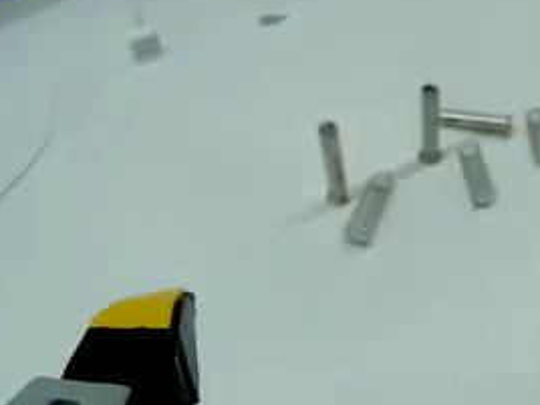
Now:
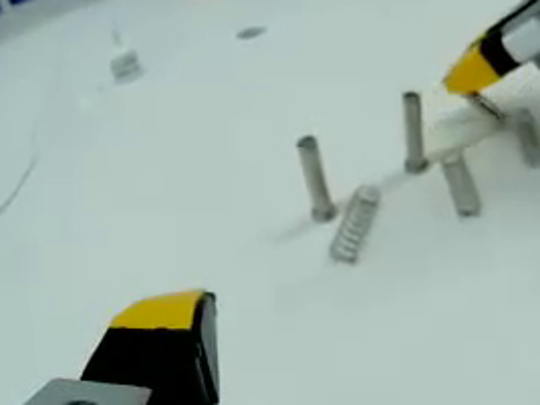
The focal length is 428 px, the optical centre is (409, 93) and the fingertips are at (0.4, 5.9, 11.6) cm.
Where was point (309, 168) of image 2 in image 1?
[328, 153]
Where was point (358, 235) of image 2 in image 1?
[371, 220]
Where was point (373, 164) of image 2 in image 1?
[390, 152]
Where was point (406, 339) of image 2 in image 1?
[414, 322]
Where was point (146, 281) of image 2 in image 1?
[155, 259]
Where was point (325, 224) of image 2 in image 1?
[340, 208]
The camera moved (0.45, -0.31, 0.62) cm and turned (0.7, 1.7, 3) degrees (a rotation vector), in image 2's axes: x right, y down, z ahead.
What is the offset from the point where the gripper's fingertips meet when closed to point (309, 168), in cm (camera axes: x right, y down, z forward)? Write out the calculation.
Same point in image 1: (328, 153)
Lens distortion: small
Corrected for the turn = (328, 153) rotated by (-0.7, -1.7, -3) degrees = (318, 163)
Shift in x = 318 - 309 = 9 px, too small to triangulate
Depth ≈ 23.6 cm
Right of the camera ≈ -5.7 cm
Down from the camera ≈ 4.2 cm
Offset = (right, down, depth) - fingertips = (-5.7, 4.2, 23.6) - (0.4, 5.9, 11.6) = (-6.1, -1.7, 12.0) cm
Between the fingers? no
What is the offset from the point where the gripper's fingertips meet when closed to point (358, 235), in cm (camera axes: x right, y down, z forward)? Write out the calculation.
Same point in image 1: (371, 220)
Lens distortion: small
Corrected for the turn = (371, 220) rotated by (-0.7, -1.7, -3) degrees = (365, 228)
Shift in x = 365 - 358 = 7 px, too small to triangulate
Depth ≈ 24.3 cm
Right of the camera ≈ -3.0 cm
Down from the camera ≈ 8.4 cm
Offset = (right, down, depth) - fingertips = (-3.0, 8.4, 24.3) - (0.4, 5.9, 11.6) = (-3.4, 2.5, 12.7) cm
Between the fingers? no
